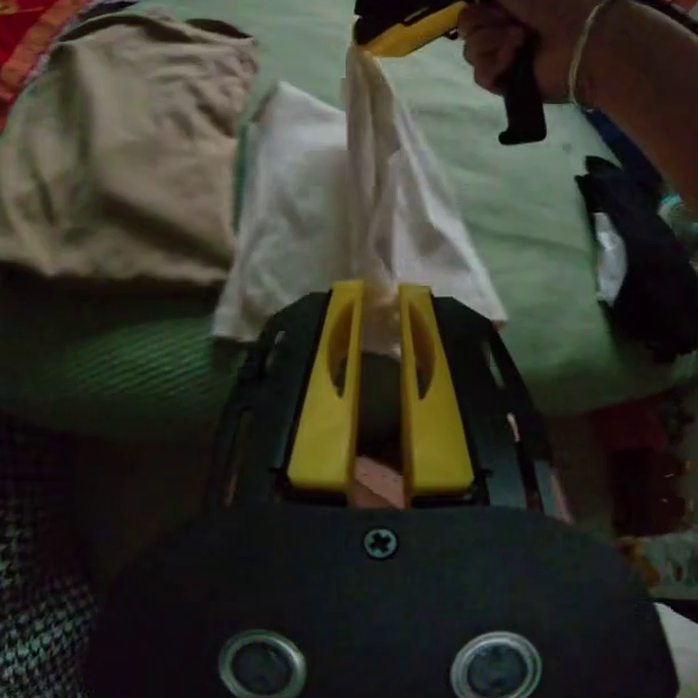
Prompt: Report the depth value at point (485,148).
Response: 0.480 metres

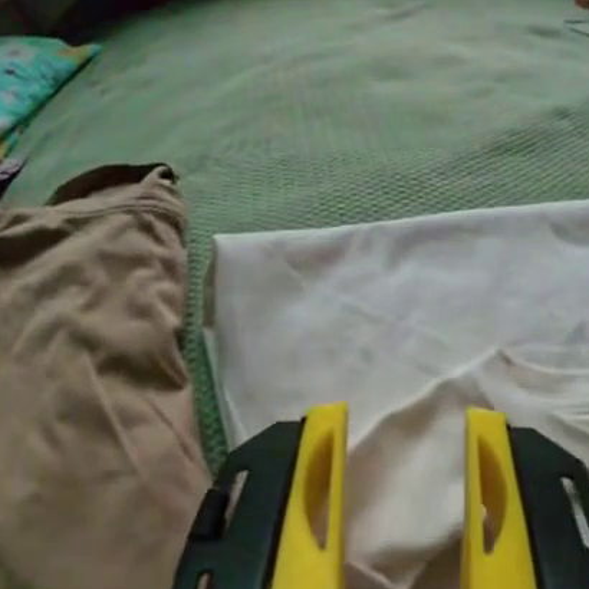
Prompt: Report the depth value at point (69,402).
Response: 0.232 metres

